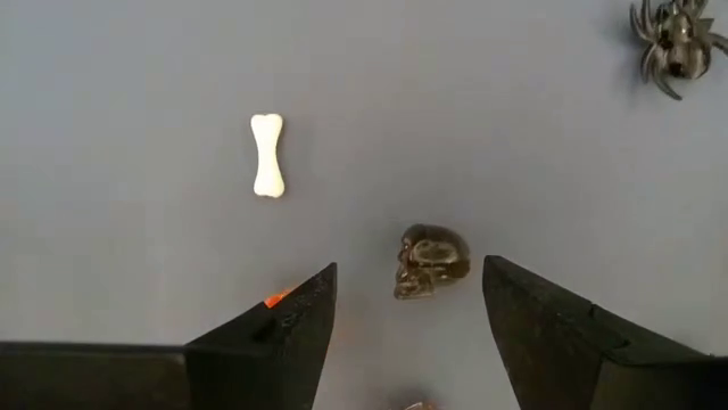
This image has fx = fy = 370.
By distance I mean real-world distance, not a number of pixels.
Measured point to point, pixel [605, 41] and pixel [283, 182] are 10.5 cm apart.
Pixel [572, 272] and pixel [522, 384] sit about 5.0 cm from each other.
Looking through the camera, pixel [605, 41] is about 10.7 cm away.
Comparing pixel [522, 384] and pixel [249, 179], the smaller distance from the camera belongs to pixel [522, 384].
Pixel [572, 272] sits 11.7 cm from the camera.
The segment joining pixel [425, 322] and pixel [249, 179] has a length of 7.4 cm.
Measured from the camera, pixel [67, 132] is 11.7 cm away.
